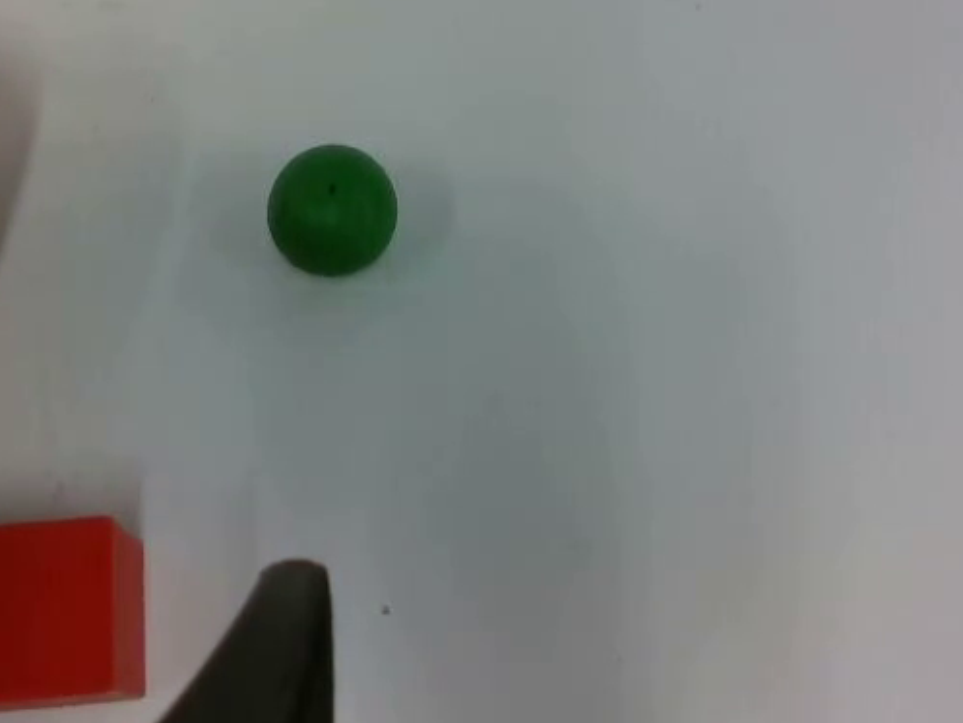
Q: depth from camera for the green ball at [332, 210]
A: 15.2 in
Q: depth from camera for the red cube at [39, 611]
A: 12.8 in
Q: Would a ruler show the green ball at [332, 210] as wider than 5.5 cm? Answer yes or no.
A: No
